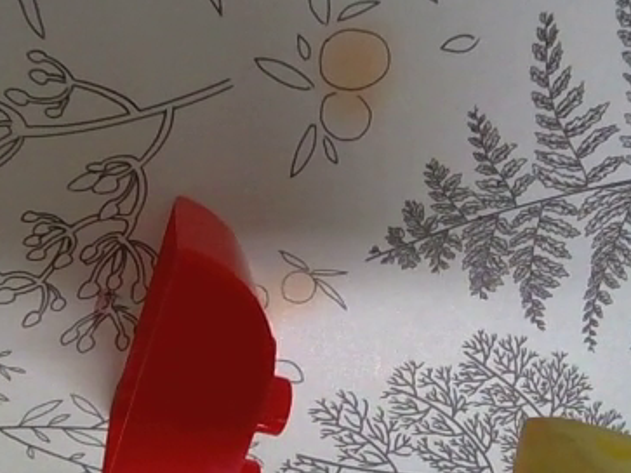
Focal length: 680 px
As seen in the photo, which lies farther from the camera: the bench at column 513, row 2 or the red brick at column 192, row 383?
[1] the red brick
[2] the bench

2

How far off is the surface at column 146, row 96 from whoever took this picture?
[1] 0.115 m
[2] 0.024 m
[3] 0.251 m
[4] 0.053 m

1

Work out how far the red brick at column 192, row 383 is from the bench at column 513, row 2.
[1] 0.149 m
[2] 0.087 m
[3] 0.051 m

2

How far is the surface at column 468, row 310 from where the picture was taken?
[1] 0.140 m
[2] 0.072 m
[3] 0.019 m
[4] 0.037 m

1

Now find how far the surface at column 468, row 310 is from the surface at column 369, row 352. In m, please.

0.022 m.

quick q: the surface at column 218, row 275 under 0.2 m from the cam?
[1] Yes
[2] No

1

Give me the range from the camera to the surface at column 383, row 447.
[1] 0.145 m
[2] 0.045 m
[3] 0.080 m

1

